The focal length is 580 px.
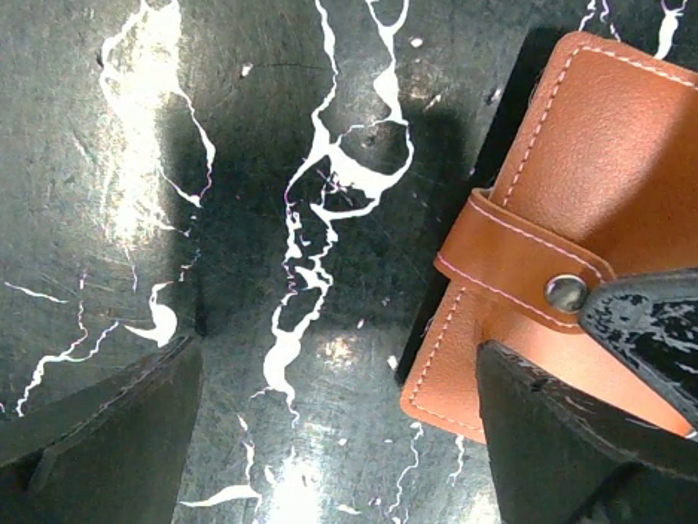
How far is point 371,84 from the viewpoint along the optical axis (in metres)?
0.137

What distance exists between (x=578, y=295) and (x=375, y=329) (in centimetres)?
5.3

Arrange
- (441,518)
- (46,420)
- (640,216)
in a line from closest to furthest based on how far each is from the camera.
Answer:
(46,420) → (640,216) → (441,518)

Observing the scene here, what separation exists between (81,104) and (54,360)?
69mm

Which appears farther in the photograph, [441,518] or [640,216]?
[441,518]

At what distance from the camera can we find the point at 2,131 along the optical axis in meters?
0.134

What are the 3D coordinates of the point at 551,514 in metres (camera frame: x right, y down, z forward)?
(0.034, 0.042, 0.095)

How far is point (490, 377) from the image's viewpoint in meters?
0.135

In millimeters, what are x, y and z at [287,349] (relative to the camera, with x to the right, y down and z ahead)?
(-17, 24, 159)

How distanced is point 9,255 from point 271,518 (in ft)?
0.355

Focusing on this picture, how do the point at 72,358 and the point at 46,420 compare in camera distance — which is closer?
the point at 46,420

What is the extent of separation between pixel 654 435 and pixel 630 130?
73mm

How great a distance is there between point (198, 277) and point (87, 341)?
1.41 inches

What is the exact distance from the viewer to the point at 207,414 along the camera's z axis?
0.164 m

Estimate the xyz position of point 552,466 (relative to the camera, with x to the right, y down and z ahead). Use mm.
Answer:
(34, 34, 94)

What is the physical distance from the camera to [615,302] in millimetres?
123

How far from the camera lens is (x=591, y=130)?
0.131 meters

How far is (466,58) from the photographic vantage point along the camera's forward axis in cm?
13.7

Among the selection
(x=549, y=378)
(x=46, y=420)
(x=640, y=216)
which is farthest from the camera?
(x=640, y=216)

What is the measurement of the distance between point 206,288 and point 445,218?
2.54 inches

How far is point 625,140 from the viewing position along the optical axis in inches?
5.15

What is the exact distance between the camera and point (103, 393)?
0.330 feet

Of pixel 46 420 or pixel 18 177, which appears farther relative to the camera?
pixel 18 177
